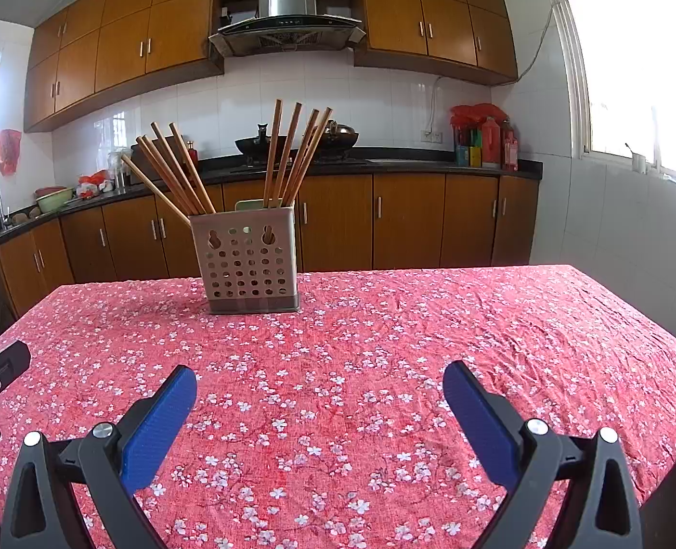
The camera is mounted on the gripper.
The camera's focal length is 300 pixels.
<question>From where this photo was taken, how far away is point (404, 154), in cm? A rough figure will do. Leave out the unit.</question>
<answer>196</answer>
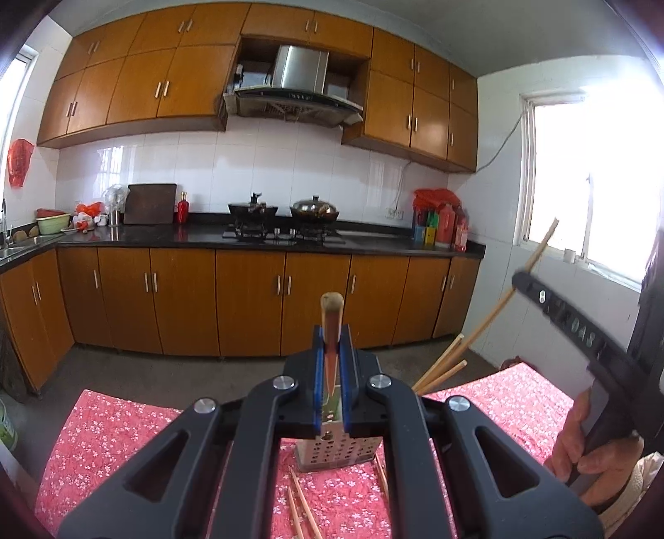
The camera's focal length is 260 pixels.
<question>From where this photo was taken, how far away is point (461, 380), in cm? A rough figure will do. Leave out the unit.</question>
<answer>149</answer>
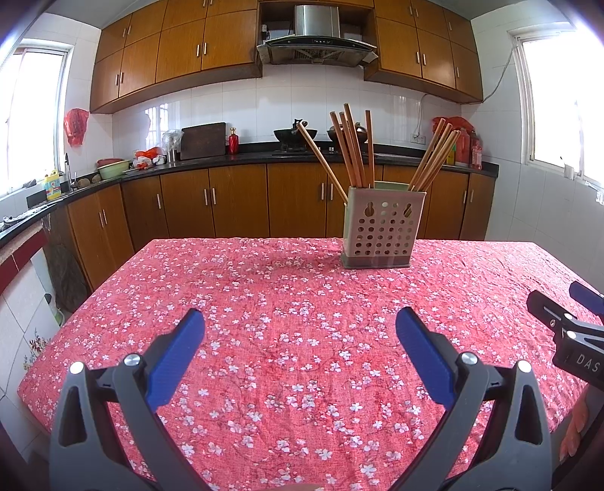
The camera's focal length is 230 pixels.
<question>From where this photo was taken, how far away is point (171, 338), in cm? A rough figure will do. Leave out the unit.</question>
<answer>8</answer>
